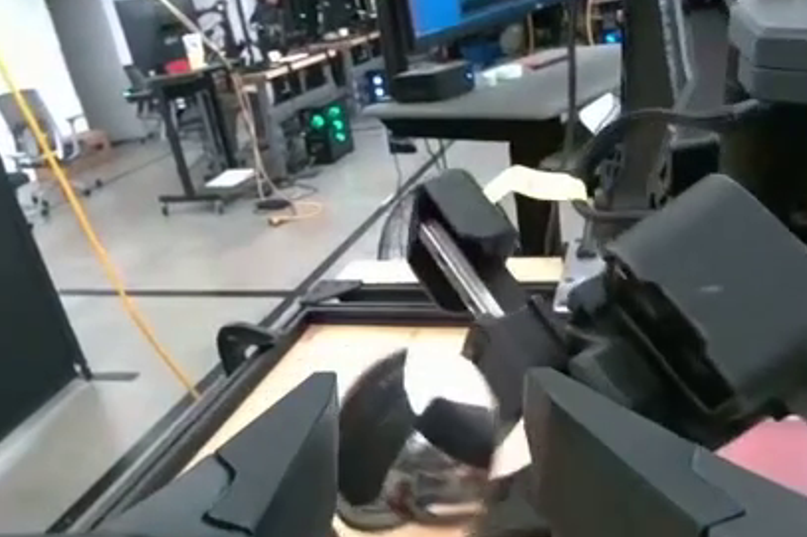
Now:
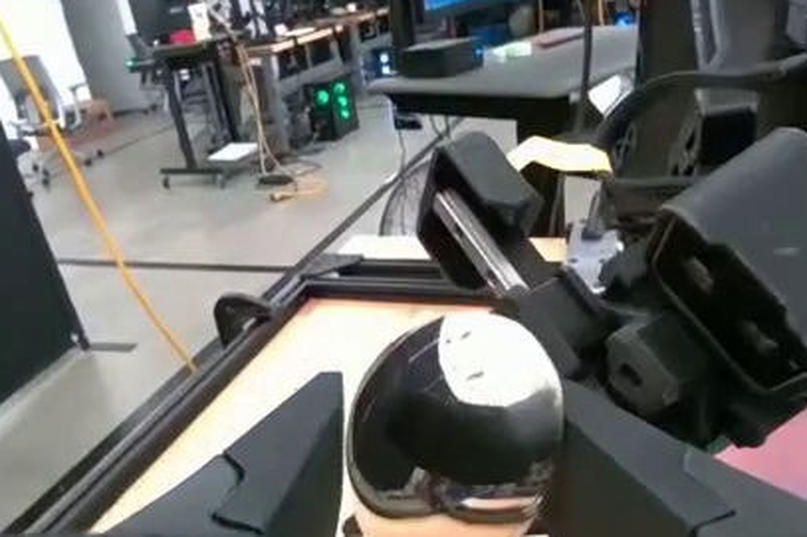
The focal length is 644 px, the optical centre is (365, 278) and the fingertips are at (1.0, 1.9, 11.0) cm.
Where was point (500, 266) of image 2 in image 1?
[479, 293]
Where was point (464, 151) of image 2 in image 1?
[443, 188]
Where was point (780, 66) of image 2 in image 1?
[733, 110]
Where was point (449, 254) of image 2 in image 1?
[435, 281]
